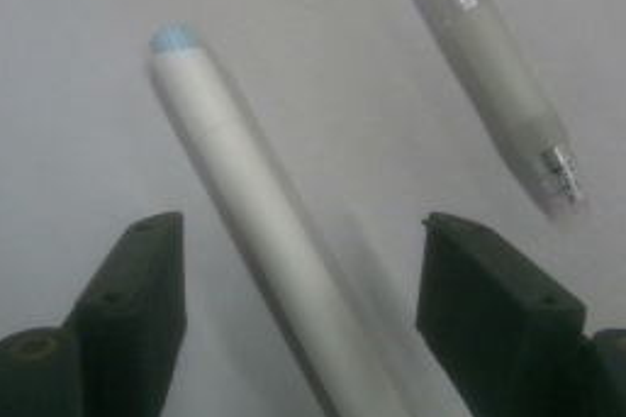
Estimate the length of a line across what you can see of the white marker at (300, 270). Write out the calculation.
True size ~ 1.3 cm
Opposite edges: (272, 286), (321, 259)
Size in the image = sqrt((321 - 272)**2 + (286 - 259)**2) = 56 px
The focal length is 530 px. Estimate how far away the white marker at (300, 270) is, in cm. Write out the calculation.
Depth = focal length * true size / size in the image = 530 * 1.3 / 56 = 12.3 cm
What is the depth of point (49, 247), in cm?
12.7
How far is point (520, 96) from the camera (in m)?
0.126
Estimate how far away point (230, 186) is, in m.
0.125
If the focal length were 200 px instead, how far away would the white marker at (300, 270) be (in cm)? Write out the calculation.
Depth = focal length * true size / size in the image = 200 * 1.3 / 56 = 4.6 cm
